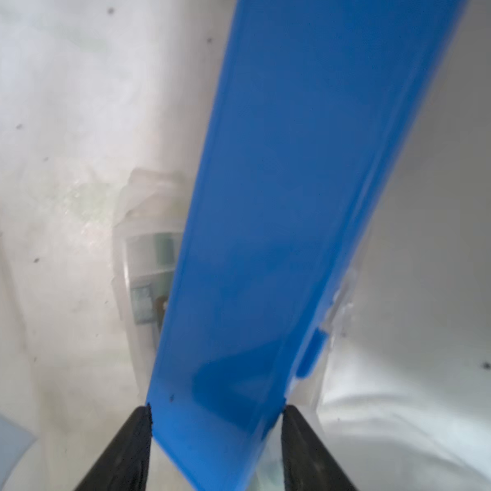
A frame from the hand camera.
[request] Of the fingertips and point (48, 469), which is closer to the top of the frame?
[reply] The fingertips.
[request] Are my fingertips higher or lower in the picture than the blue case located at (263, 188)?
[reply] Lower.
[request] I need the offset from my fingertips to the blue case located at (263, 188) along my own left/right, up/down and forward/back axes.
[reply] Right 1.4 centimeters; up 6.8 centimeters; forward 2.0 centimeters.
